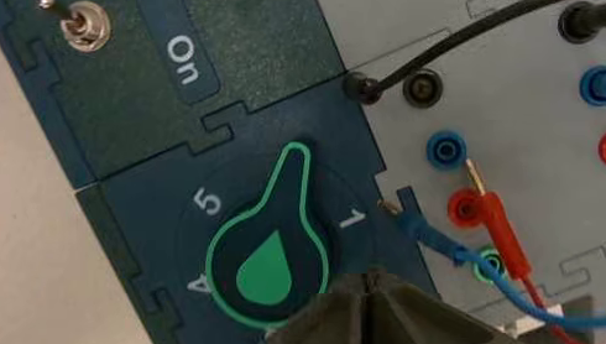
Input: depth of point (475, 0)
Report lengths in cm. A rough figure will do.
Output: Approx. 18 cm
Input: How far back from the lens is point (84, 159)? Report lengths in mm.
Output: Approx. 198 mm
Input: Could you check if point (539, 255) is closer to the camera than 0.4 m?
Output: Yes
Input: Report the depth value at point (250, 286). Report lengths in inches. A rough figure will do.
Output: Approx. 7 in
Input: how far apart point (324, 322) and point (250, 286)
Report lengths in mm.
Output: Approx. 82 mm
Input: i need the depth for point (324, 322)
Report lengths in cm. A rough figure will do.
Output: Approx. 10 cm
